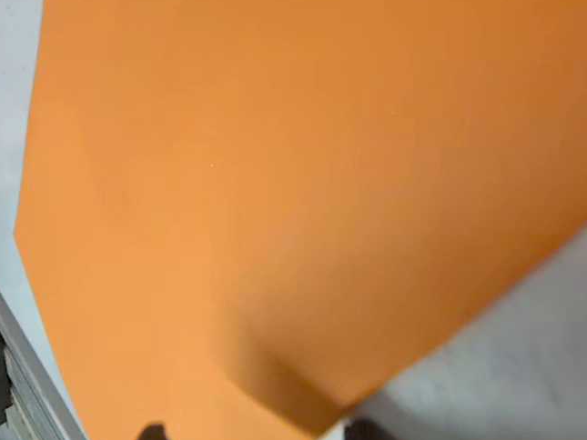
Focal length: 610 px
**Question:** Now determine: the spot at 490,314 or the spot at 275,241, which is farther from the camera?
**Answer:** spot at 275,241

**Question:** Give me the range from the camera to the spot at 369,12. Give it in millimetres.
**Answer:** 66

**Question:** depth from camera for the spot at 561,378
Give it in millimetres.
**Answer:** 70

